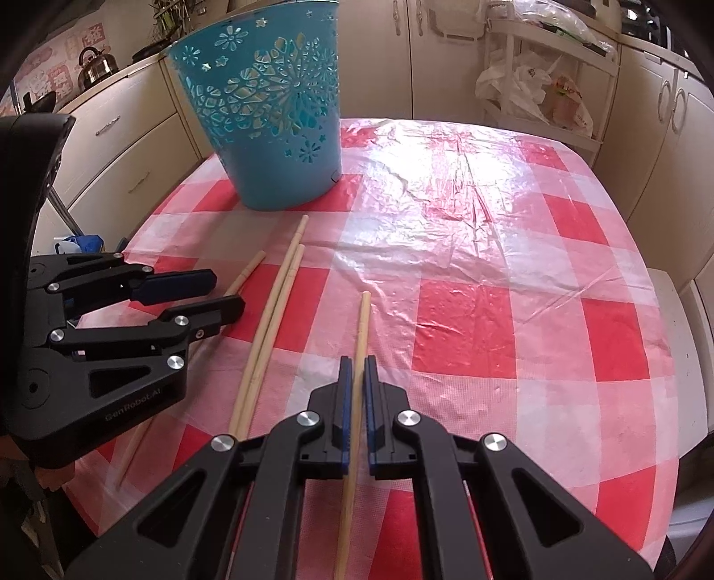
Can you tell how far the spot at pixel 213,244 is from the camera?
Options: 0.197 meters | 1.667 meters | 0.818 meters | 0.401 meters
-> 0.197 meters
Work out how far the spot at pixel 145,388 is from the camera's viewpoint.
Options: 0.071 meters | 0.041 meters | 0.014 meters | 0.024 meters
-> 0.071 meters
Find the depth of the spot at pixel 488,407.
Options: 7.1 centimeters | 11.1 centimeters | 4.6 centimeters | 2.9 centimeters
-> 11.1 centimeters
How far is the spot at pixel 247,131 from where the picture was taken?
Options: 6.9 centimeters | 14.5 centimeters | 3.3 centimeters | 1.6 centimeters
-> 14.5 centimeters
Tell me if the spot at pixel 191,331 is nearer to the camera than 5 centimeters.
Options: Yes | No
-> No
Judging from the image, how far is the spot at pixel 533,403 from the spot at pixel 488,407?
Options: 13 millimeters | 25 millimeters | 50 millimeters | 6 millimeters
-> 25 millimeters
